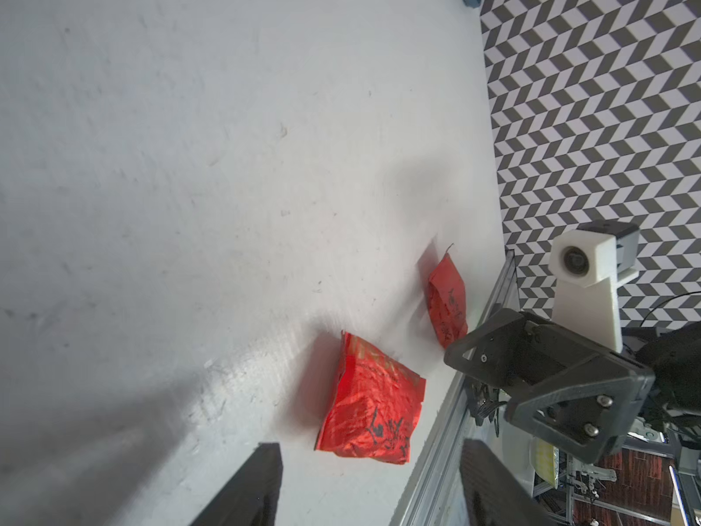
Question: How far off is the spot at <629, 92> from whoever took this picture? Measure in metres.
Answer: Maybe 0.48 metres.

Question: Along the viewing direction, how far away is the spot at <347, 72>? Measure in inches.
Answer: Looks like 8 inches.

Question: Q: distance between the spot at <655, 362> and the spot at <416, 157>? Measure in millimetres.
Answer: It comes to 248 millimetres.

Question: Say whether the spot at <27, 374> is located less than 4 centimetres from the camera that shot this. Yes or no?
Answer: no

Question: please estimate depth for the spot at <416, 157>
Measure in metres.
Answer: Roughly 0.27 metres from the viewpoint.

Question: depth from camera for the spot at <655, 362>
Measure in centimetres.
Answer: Depth: 22 centimetres.

